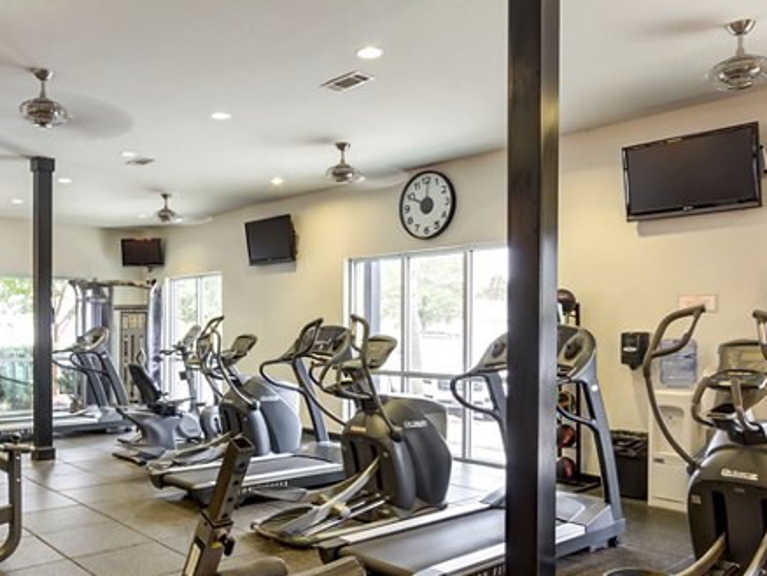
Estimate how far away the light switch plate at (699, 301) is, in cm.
537.7
